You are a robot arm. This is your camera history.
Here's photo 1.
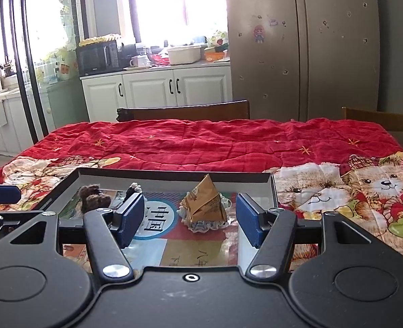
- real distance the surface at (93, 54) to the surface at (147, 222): 2.04 m
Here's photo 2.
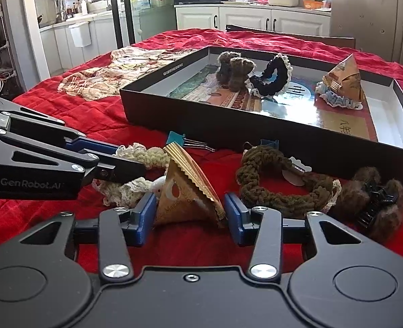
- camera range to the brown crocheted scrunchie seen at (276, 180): 0.19 m
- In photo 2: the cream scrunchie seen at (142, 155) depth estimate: 0.19 m
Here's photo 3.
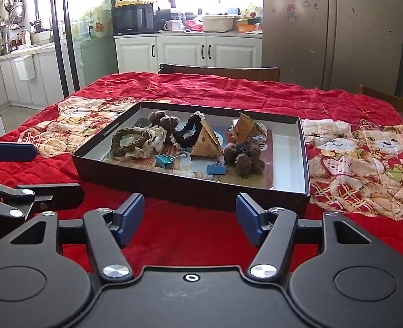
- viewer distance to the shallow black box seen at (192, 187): 0.29 m
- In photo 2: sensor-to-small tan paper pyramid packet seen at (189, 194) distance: 0.14 m
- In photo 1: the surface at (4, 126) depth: 2.31 m
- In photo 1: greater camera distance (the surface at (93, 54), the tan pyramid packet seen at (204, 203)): the surface at (93, 54)
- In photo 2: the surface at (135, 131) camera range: 0.27 m
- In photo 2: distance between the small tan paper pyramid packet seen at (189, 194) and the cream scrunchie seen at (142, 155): 0.07 m
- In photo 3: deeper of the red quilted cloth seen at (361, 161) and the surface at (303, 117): the surface at (303, 117)
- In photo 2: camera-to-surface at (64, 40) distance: 2.83 m
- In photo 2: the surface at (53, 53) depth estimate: 3.02 m
